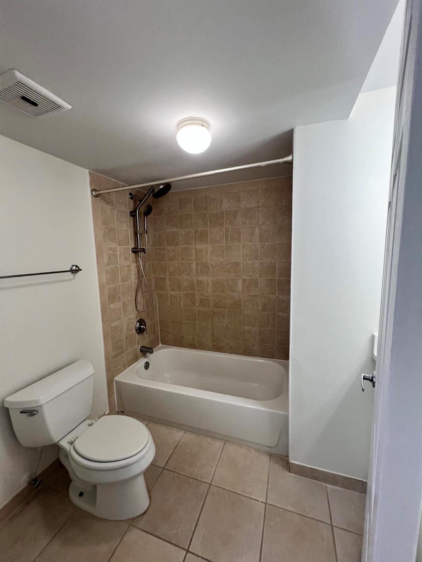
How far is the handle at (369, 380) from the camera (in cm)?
81.9
